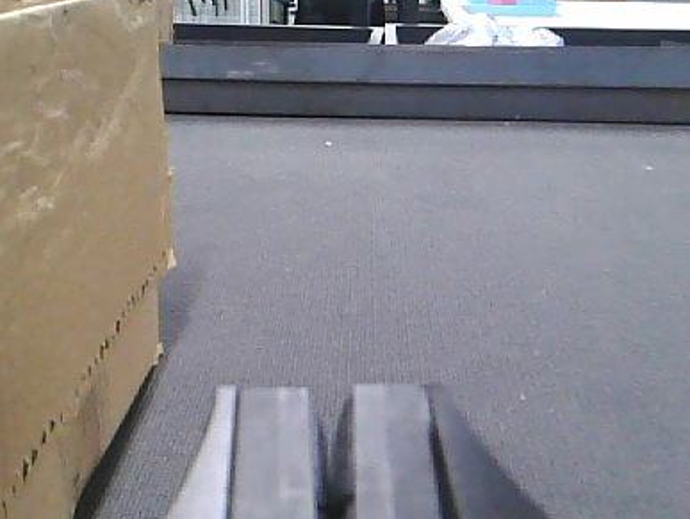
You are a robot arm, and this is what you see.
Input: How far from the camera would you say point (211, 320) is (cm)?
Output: approx. 52.9 cm
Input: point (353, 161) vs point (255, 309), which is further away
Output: point (353, 161)
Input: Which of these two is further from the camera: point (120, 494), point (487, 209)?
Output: point (487, 209)
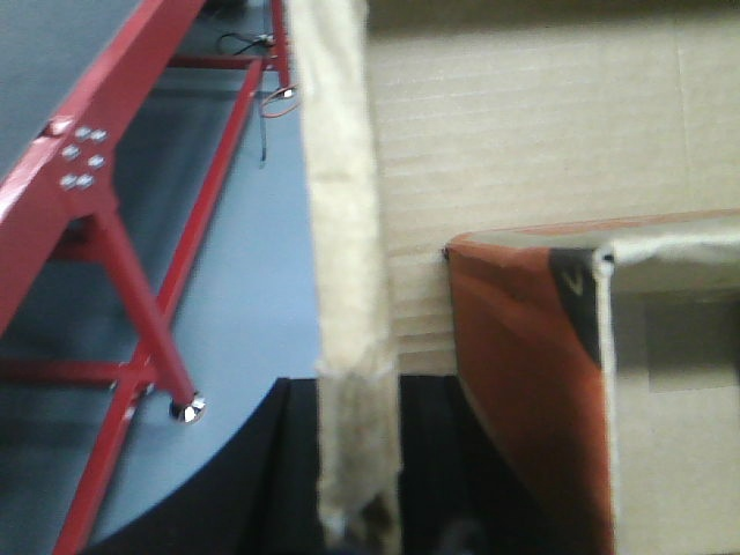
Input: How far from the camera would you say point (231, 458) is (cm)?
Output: approx. 8.1 cm
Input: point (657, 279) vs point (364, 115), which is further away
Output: point (657, 279)
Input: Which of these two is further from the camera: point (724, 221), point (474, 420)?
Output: point (724, 221)
